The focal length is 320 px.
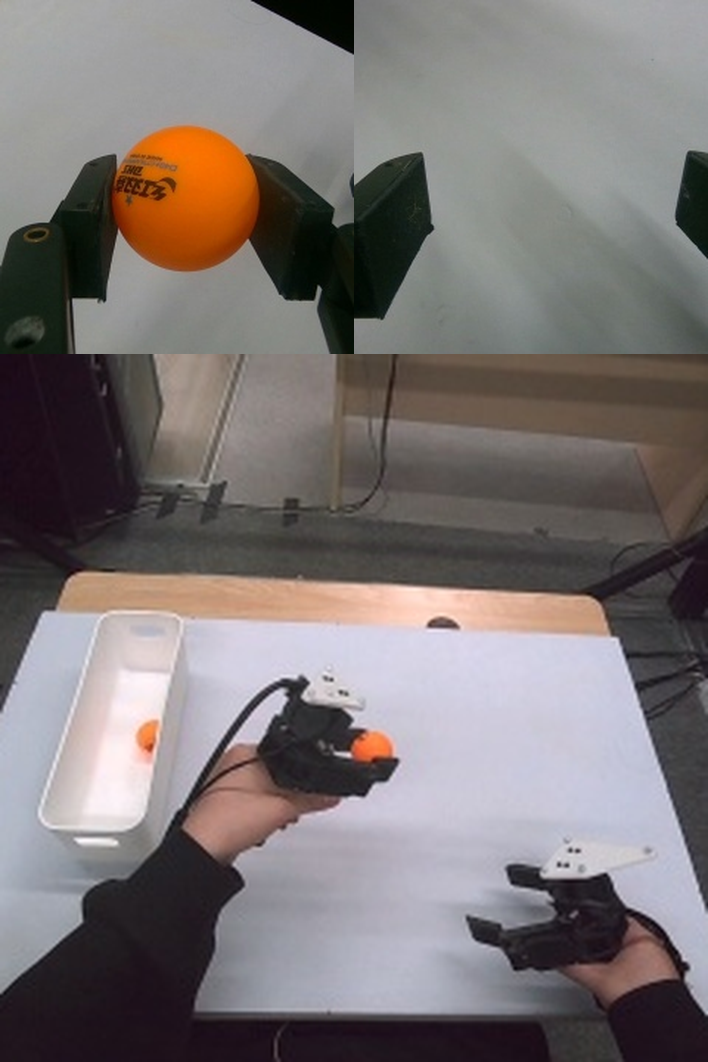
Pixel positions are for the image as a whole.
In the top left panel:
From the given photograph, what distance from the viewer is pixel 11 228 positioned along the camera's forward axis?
203 mm

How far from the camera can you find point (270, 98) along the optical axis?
1.059 feet

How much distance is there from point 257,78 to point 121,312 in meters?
0.26

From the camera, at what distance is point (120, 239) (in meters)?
0.22

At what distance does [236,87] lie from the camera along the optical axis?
32.0 centimetres

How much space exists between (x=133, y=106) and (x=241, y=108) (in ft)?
0.34

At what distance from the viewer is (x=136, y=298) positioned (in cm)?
20.0

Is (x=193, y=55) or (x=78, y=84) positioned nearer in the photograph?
(x=78, y=84)

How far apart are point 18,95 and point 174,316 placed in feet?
0.70

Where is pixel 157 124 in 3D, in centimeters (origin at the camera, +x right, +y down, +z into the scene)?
(-1.8, -4.5, 27.5)

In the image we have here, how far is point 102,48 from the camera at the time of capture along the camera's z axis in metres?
0.31

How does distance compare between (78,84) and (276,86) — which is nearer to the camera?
(78,84)

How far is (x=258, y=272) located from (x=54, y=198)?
0.15 m

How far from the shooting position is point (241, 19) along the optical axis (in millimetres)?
381

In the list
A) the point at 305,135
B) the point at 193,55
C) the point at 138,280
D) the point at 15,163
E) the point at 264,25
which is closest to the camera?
the point at 138,280

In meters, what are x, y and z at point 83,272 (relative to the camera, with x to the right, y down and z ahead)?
(-0.023, 0.023, 0.076)

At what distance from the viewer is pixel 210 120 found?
291 millimetres
